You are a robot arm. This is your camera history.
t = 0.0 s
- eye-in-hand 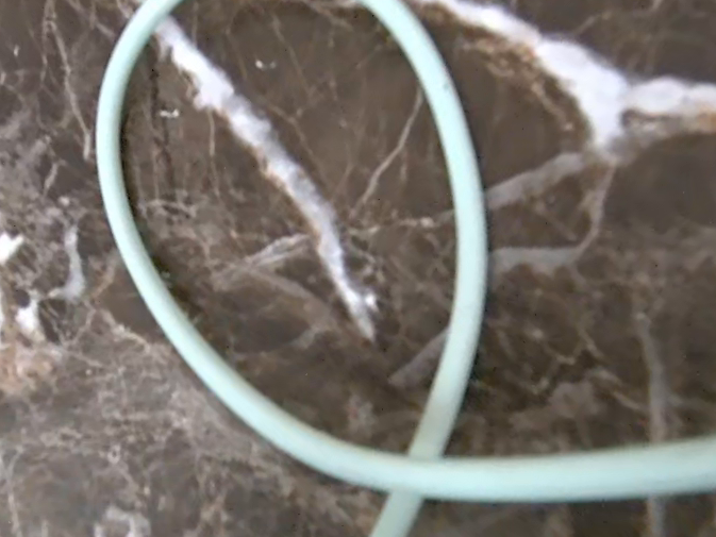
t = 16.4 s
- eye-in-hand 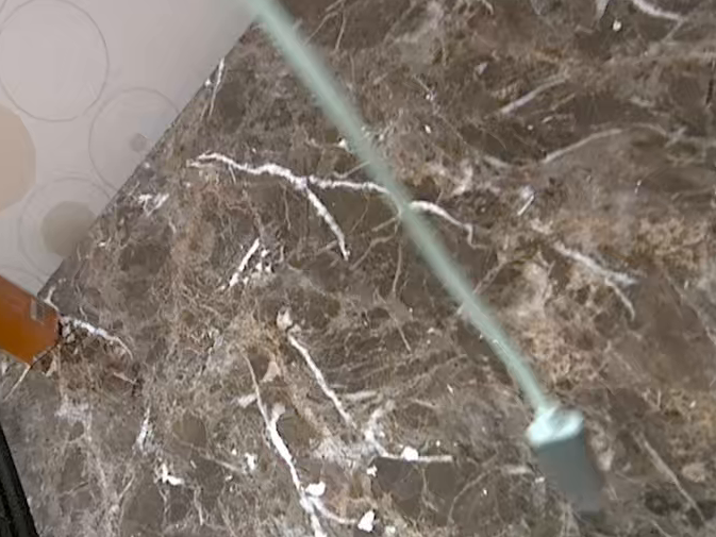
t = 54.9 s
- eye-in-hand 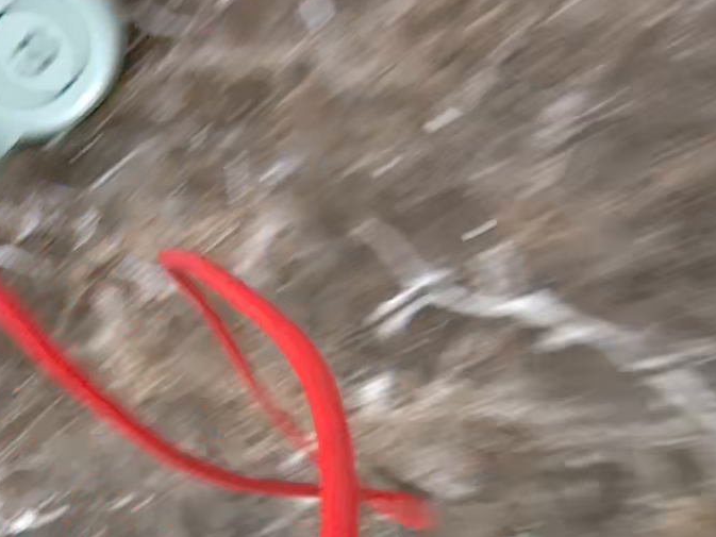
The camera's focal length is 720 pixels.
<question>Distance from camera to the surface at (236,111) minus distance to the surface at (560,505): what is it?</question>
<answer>Roughly 13 cm.</answer>
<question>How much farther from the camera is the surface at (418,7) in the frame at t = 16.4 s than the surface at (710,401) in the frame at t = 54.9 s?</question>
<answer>31 cm.</answer>
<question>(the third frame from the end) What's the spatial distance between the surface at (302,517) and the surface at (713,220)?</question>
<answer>Roughly 7 cm.</answer>
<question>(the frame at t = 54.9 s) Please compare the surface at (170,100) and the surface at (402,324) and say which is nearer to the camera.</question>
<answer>The surface at (402,324).</answer>
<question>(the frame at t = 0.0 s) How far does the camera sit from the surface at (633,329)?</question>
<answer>Roughly 10 cm.</answer>
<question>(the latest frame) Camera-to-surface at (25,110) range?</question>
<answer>Roughly 38 cm.</answer>
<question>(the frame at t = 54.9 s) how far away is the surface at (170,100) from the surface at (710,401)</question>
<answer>Roughly 30 cm.</answer>
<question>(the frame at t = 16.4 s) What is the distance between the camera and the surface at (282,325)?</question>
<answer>Roughly 47 cm.</answer>
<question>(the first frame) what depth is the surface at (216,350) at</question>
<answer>Roughly 12 cm.</answer>
